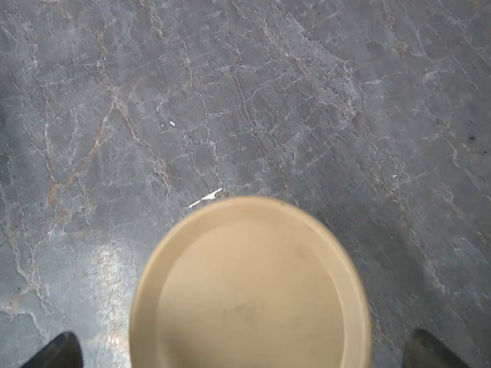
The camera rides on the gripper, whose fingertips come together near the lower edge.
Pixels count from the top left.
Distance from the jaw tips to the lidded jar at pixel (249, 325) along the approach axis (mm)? 13 mm
